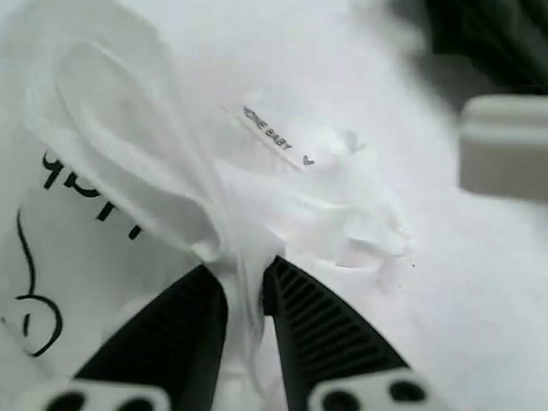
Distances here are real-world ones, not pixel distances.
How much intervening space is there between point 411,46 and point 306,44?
49 mm

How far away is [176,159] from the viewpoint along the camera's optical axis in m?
0.15

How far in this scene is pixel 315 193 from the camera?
0.629 ft

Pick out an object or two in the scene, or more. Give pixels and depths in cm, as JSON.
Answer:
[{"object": "small sewn label", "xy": [276, 140], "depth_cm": 19.9}, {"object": "white shirt", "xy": [118, 138], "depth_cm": 14.9}]

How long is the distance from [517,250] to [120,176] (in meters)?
0.17

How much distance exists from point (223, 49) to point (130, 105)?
0.07 metres

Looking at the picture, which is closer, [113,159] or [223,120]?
[113,159]

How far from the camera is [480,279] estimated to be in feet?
0.62

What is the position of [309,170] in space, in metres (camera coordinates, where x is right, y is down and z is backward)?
(0.017, -0.017, -0.197)

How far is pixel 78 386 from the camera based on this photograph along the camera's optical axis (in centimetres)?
8.3

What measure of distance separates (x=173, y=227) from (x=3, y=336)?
12.3 centimetres

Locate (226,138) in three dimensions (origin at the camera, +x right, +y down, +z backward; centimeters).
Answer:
(-2.3, -3.3, -20.1)

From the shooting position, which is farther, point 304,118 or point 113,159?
point 304,118

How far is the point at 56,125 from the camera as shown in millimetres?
148

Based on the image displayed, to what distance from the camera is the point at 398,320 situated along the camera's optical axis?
191 mm

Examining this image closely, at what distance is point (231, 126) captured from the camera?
0.20 m

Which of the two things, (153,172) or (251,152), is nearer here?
(153,172)

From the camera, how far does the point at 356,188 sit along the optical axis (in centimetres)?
19.7
